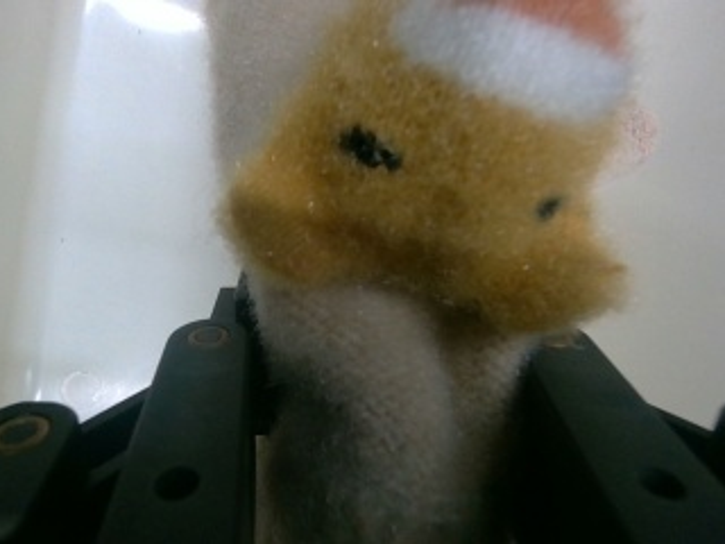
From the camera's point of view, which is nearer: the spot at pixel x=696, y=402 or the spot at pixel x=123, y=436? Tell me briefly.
The spot at pixel x=123, y=436, I think.
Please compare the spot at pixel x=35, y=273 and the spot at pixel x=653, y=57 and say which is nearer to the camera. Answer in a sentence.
It's the spot at pixel x=35, y=273.
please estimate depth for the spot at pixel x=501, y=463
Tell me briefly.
0.073 metres, roughly.
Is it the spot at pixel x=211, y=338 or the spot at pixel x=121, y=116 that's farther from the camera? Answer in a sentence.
The more distant is the spot at pixel x=121, y=116.
